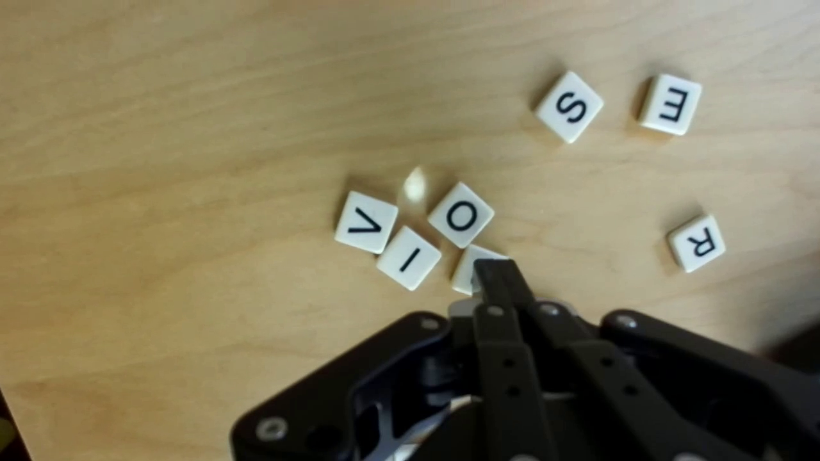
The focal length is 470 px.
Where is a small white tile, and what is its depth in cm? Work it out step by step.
Position in the image: (567, 109)
Endpoints: (551, 128), (588, 85)
Size in pixels = sqrt((588 - 551)^2 + (128 - 85)^2) = 57 px
Physical size: about 1.9 cm
Distance = focal length * physical size / size in pixels = 470 * 1.9 / 57 = 15.7 cm
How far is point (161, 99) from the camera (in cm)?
15.1
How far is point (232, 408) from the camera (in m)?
0.183
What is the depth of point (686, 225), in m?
0.189
